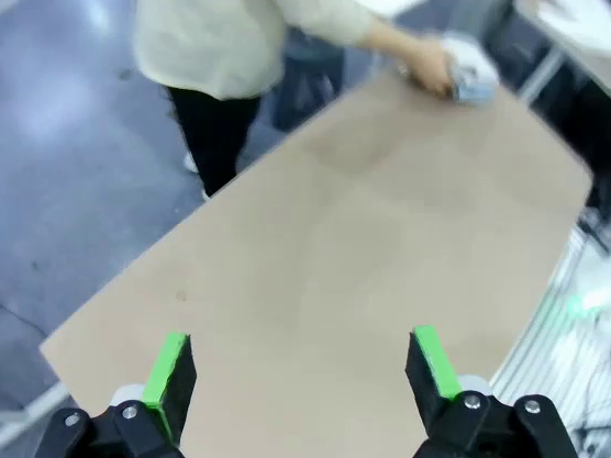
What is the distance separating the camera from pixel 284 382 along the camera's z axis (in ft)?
1.974

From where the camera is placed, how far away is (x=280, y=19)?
704 millimetres

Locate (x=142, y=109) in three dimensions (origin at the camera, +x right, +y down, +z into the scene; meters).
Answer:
(-0.815, -0.601, 1.825)

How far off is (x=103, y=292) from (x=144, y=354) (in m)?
0.129

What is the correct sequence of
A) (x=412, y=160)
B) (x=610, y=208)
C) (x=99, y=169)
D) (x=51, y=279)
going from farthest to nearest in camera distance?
(x=610, y=208) → (x=99, y=169) → (x=51, y=279) → (x=412, y=160)

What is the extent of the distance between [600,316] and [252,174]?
36.96 inches

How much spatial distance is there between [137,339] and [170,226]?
1.078 metres

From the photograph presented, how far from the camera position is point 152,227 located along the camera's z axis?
159.7 cm

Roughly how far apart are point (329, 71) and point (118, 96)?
109.8 centimetres

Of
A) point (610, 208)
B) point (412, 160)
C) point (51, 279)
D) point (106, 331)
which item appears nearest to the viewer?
point (106, 331)

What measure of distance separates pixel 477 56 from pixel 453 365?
0.713m

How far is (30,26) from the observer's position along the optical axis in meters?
2.001

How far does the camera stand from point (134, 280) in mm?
629

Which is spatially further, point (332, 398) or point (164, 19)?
point (164, 19)

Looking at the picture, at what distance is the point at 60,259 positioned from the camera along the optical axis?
4.855 feet

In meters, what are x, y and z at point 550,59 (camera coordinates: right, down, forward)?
(1.171, -0.810, 1.538)

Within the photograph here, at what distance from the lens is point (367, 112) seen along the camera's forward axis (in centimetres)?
83.8

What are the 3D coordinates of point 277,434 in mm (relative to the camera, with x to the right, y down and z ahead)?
(-43, 321, 566)

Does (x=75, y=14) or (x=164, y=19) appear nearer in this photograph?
(x=164, y=19)

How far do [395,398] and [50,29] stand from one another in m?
2.791

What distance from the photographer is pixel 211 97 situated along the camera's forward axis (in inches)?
33.12

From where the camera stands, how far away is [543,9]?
1.420 meters

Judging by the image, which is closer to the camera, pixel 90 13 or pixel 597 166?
pixel 597 166
